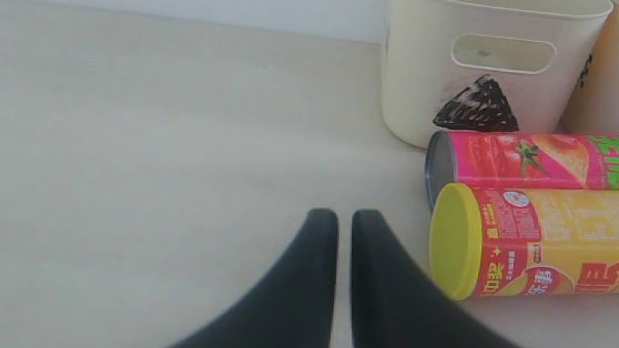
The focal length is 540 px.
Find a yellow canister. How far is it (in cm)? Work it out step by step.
Position in the image: (499, 241)
Edges: (569, 191), (569, 293)
Apparent size = 293 - 191 = 102 px
Physical size ≈ 6.0 cm
Distance = focal length · physical size / apparent size = 540 · 6.0 / 102 = 31.8 cm
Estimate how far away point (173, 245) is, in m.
0.353
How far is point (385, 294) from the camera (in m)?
0.079
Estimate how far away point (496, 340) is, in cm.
6.5
